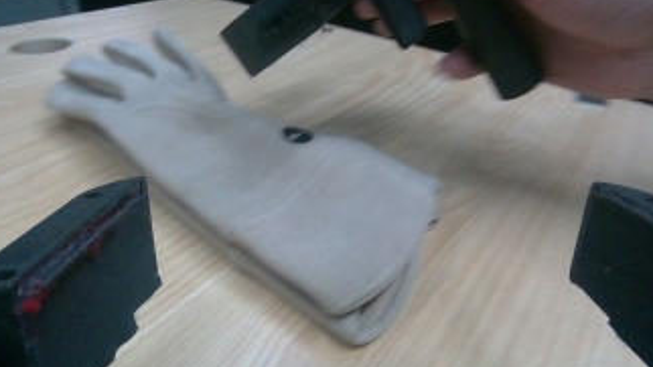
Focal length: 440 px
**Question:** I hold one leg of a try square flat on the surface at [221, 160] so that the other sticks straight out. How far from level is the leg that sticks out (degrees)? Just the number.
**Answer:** 68

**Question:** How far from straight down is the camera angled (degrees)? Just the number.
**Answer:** 56

